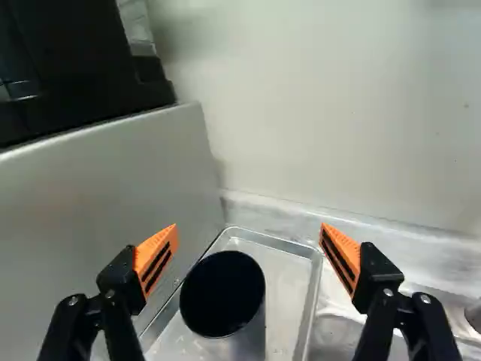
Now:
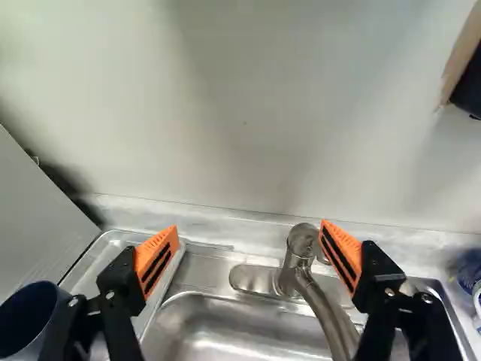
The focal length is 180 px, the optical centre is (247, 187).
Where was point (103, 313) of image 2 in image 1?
on the gripper
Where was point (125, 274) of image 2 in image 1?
on the gripper
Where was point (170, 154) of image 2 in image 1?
[339, 145]
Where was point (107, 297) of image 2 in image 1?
on the gripper
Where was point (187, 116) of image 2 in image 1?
[388, 99]
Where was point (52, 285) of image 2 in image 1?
[247, 257]
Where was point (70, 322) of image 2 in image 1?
on the gripper
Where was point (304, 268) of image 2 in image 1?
out of view
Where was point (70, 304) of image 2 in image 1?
on the gripper
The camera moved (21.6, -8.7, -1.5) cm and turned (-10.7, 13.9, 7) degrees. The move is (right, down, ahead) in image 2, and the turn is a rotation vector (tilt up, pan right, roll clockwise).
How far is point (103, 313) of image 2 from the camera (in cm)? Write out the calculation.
Same point in image 1: it moves with the camera, so can't triangulate
Depth ≈ 9.3 cm
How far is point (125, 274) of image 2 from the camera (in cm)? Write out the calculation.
Same point in image 1: it moves with the camera, so can't triangulate
Depth ≈ 10.8 cm
